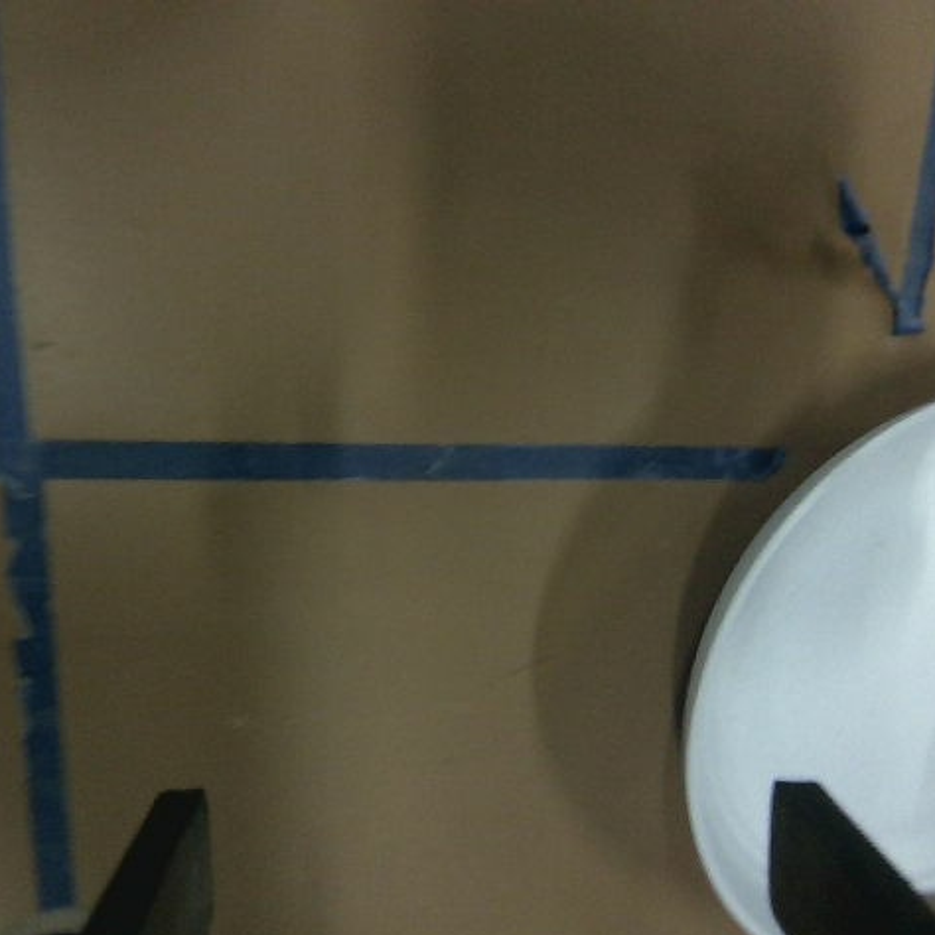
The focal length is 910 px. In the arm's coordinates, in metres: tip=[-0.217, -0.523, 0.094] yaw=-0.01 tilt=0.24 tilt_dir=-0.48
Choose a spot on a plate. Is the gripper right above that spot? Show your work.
Plate: pixel (868, 655)
Where the gripper would land: (387, 617)
Offset right in the image ≈ 0.154 m
Offset up in the image ≈ -0.028 m
Image right, in the arm's axes = (cos(yaw), sin(yaw)) = (cos(-0.01), sin(-0.01)) = (1.000, -0.010)
Image up, in the arm's axes = (-sin(yaw), cos(yaw)) = (0.010, 1.000)
Move = offset right × image right + offset up × image up = 0.154 × (1.000, -0.010) + (-0.028) × (0.010, 1.000) = (0.154, -0.030) m
Goal = tip + move = (-0.217, -0.523) + (0.154, -0.030) = (-0.063, -0.553) m
Length of the move = √(0.154² + (-0.030)²) = 0.157 m
Lined up (within 0.02 m)? 0.157 ≥ 0.02, so no
